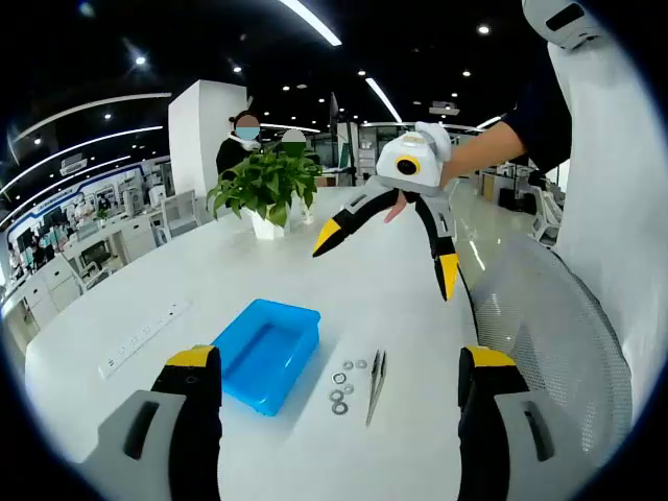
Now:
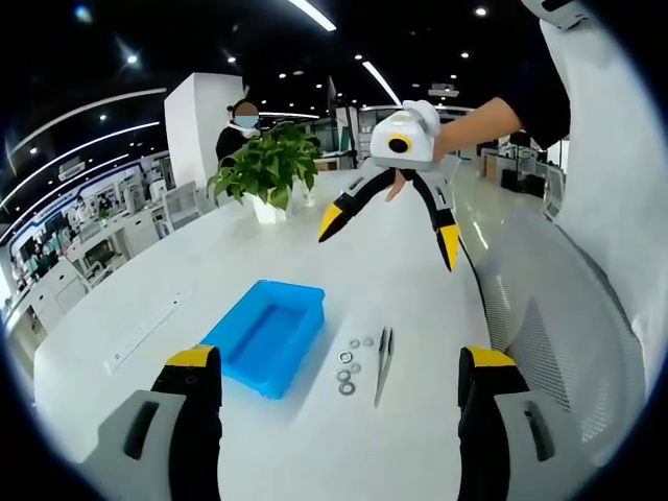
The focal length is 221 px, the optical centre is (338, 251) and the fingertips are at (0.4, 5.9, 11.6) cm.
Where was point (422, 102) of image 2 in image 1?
[434, 125]
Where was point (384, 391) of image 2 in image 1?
[375, 411]
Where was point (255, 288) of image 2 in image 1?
[252, 306]
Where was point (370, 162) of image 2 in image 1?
[374, 181]
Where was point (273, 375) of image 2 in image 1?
[268, 393]
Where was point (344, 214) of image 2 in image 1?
[342, 231]
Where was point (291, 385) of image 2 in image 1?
[285, 403]
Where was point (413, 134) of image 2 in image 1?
[423, 156]
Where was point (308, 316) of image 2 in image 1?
[303, 337]
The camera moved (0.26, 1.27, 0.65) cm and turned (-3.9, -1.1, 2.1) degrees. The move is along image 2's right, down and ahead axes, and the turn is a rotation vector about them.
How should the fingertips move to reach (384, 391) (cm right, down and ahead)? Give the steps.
In image 1: (375, 411)
Lens distortion: too large to triangulate
Depth by eye ≈ 21.2 cm
Right of the camera ≈ 5.3 cm
Down from the camera ≈ 16.0 cm
From the fingertips = (right, down, depth) − fingertips = (5.3, 16.0, 21.2) − (0.4, 5.9, 11.6) = (4.9, 10.1, 9.6) cm
Would the fingertips close on that exact spot? no
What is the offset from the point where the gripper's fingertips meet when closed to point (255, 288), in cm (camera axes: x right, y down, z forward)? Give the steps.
In image 1: (252, 306)
Lens distortion: small
Without the rotation = (252, 306) rotated by (3.9, 1.1, -2.1) degrees = (260, 293)
Shift in x = 260 − 255 = 5 px, too small to triangulate
Depth by eye ≈ 33.3 cm
Right of the camera ≈ -13.3 cm
Down from the camera ≈ 6.0 cm
From the fingertips = (right, down, depth) − fingertips = (-13.3, 6.0, 33.3) − (0.4, 5.9, 11.6) = (-13.7, 0.1, 21.7) cm
Would the fingertips close on that exact spot? no
